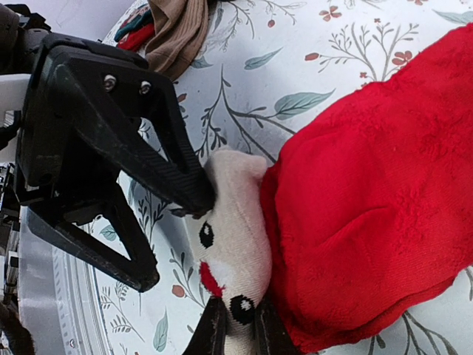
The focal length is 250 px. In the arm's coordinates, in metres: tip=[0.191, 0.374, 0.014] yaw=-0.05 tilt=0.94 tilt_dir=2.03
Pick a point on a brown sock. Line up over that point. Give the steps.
Brown sock: pixel (181, 20)
Where the gripper would land: (240, 304)
Offset right in the picture ≈ -0.063 m
Offset up in the picture ≈ 0.226 m
Picture right, in the arm's axes = (cos(yaw), sin(yaw)) = (cos(-0.05), sin(-0.05)) = (0.999, -0.050)
Picture up, in the arm's axes = (-sin(yaw), cos(yaw)) = (0.050, 0.999)
Move = offset right * picture right + offset up * picture up = -0.063 * (0.999, -0.050) + 0.226 * (0.050, 0.999) = (-0.052, 0.229) m
New position = tip + move = (0.191, 0.374) + (-0.052, 0.229) = (0.139, 0.603) m
Length of the move = sqrt((-0.052)^2 + 0.229^2) = 0.235 m
Lined up before moving (within 0.02 m)? 0.235 >= 0.02, so no
